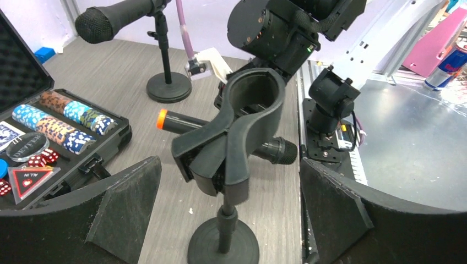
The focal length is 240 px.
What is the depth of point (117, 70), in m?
0.660
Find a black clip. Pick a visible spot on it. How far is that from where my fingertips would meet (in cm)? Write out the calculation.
Where the fingertips would meet: at (228, 162), depth: about 14.9 cm
Black clip: at (213, 149), depth: about 14.5 cm
Forward = object depth - fingertip depth = 14.5 - 14.9 = -0.4 cm
Right of the fingertips: about -0.9 cm
Down from the fingertips: about -0.8 cm
Straight-line distance = sqrt(forward^2 + right^2 + down^2) = sqrt((-0.4)^2 + (-0.9)^2 + (-0.8)^2) = 1.3 cm
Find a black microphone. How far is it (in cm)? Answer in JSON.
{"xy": [277, 150], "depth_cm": 40.9}
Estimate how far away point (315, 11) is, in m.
0.283
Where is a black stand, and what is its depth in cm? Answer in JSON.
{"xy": [169, 84], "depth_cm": 60.5}
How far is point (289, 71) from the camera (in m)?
0.315
